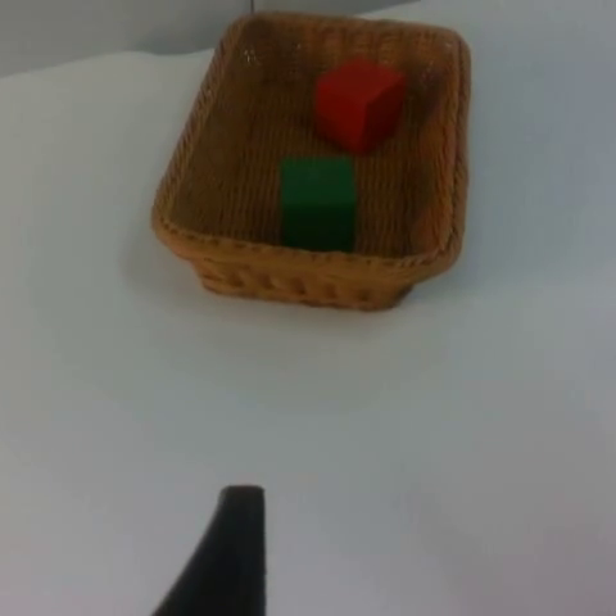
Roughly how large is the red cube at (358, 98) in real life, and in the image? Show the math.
Real size ~ 6.6 cm
Edges: (340, 146), (373, 63)
Size in pixels = sqrt((373 - 340)**2 + (146 - 63)**2) = 89 px
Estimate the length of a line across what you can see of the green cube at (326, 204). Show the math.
Real size ~ 4.7 cm
Edges: (281, 204), (356, 204)
Size in pixels = 356 - 281 = 75 px
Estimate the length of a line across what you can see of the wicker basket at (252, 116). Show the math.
Real size ~ 19.5 cm
Edges: (175, 149), (466, 172)
Size in pixels = sqrt((466 - 175)**2 + (172 - 149)**2) = 292 px
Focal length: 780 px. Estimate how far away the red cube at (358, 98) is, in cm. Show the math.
Depth = focal length * real size / size in pixels = 780 * 6.6 / 89 = 57.8 cm
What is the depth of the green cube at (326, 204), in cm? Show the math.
Depth = focal length * real size / size in pixels = 780 * 4.7 / 75 = 48.9 cm
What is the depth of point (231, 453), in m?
0.46
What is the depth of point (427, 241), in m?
0.51
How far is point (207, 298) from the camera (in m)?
0.54
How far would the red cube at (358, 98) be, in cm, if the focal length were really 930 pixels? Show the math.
Depth = focal length * real size / size in pixels = 930 * 6.6 / 89 = 69.0 cm
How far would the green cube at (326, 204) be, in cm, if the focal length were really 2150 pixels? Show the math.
Depth = focal length * real size / size in pixels = 2150 * 4.7 / 75 = 134.7 cm
